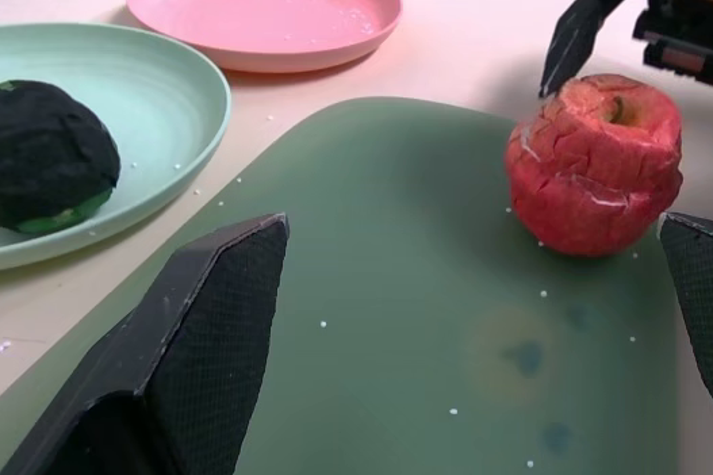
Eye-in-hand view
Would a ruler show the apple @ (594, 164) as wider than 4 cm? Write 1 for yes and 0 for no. 1
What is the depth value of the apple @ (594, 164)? 20.6 cm
